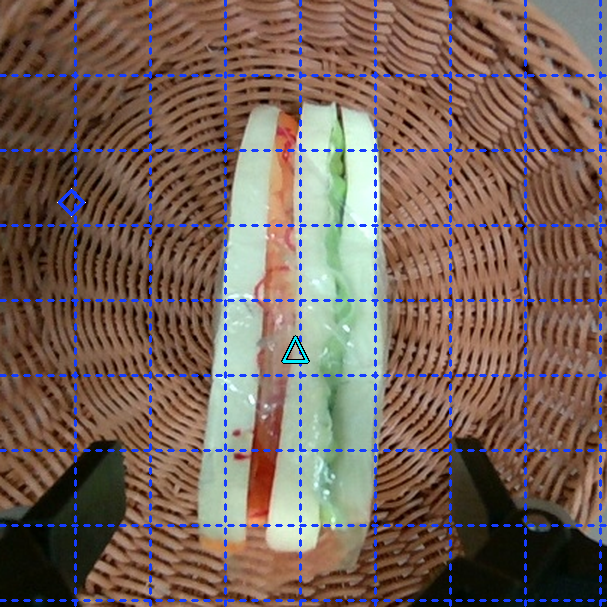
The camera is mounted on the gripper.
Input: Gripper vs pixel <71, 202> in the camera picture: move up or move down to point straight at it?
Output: Up
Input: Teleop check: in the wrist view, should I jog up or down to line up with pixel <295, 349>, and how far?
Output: Up: 1.2 inches
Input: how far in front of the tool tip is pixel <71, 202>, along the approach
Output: 3.5 inches
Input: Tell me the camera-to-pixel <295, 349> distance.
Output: 6.1 inches
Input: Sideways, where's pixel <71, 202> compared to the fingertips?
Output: Left: 4.4 inches
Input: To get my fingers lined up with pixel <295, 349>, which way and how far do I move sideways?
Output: Left: 0.3 inches
